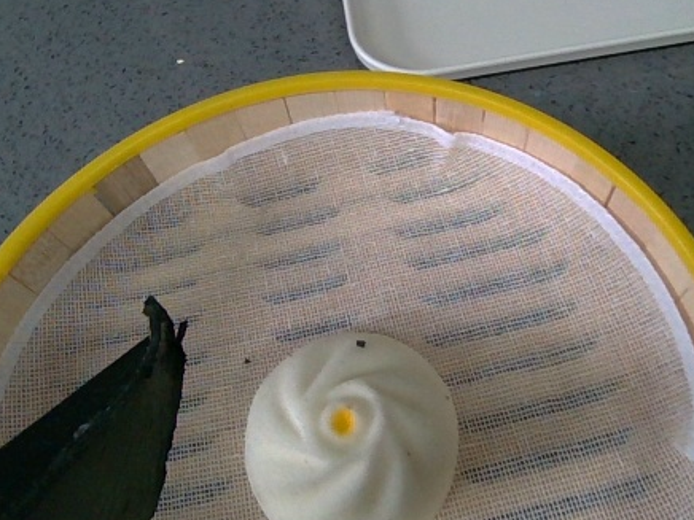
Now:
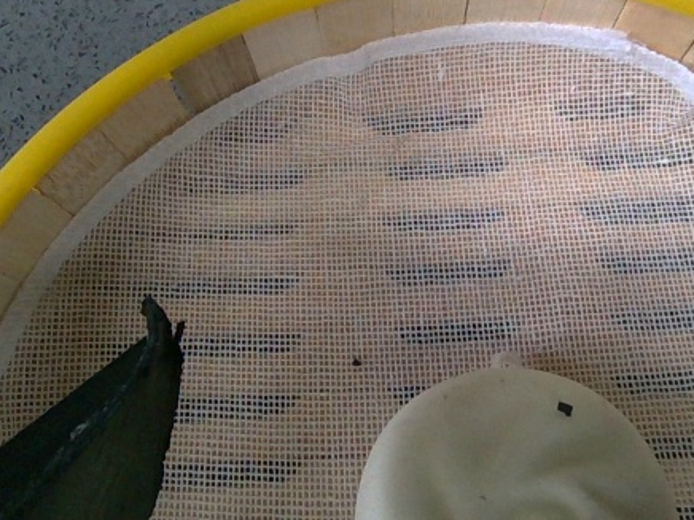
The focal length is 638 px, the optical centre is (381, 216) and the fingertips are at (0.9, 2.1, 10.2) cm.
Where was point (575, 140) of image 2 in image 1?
[383, 187]
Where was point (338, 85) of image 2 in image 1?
[215, 179]
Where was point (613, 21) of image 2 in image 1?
[383, 105]
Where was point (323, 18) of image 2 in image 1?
[193, 136]
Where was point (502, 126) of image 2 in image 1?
[332, 187]
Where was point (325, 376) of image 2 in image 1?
[226, 374]
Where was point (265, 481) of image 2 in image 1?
[190, 452]
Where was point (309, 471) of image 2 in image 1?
[221, 439]
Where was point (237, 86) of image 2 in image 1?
[144, 191]
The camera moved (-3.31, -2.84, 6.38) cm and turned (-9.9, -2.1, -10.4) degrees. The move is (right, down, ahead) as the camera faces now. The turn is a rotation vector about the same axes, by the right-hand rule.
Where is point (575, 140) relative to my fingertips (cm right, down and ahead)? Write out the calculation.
Match in image 1: (383, 187)
Lens distortion: small
With the camera's turn undone = (383, 187) rotated by (9.9, 2.1, 10.4) degrees = (422, 78)
Parallax in x = 422 - 575 = -153 px
Pixels from centre = 422 - 381 = 41 px
Depth = (focal length · move right - pixels from centre · move ahead) / parallax = (638 · (-3.31) - 41 · 6.38) / (-153) = (-2111.78 - 261.58) / (-153) = -2373.36 / (-153) = 15.5 cm
Right of the camera = (x - centre x) · depth / focal length = (575 - 381) · 15.5 / 638 = 4.7 cm
Down from the camera = (y - centre y) · depth / focal length = (140 - 216) · 15.5 / 638 = -1.8 cm
From the fingertips = (right, down, depth) - fingertips = (4.7, -1.8, 15.5) - (0.9, 2.1, 10.2) = (3.8, -3.9, 5.3) cm
Would closing now pinch that exact spot? no
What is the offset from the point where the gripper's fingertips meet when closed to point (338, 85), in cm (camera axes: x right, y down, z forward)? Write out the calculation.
Match in image 1: (215, 179)
Lens distortion: small
With the camera's turn undone = (215, 179) rotated by (9.9, 2.1, 10.4) degrees = (255, 39)
Parallax in x = 255 - 338 = -83 px
Pixels from centre = 255 - 381 = -126 px
Depth = (focal length · move right - pixels from centre · move ahead) / parallax = (638 · (-3.31) - (-126) · 6.38) / (-83) = (-2111.78 - (-803.88)) / (-83) = -1307.9 / (-83) = 15.8 cm
Right of the camera = (x - centre x) · depth / focal length = (338 - 381) · 15.8 / 638 = -1.1 cm
Down from the camera = (y - centre y) · depth / focal length = (85 - 216) · 15.8 / 638 = -3.2 cm
From the fingertips = (right, down, depth) - fingertips = (-1.1, -3.2, 15.8) - (0.9, 2.1, 10.2) = (-2.0, -5.3, 5.6) cm
Would closing now pinch that exact spot? no
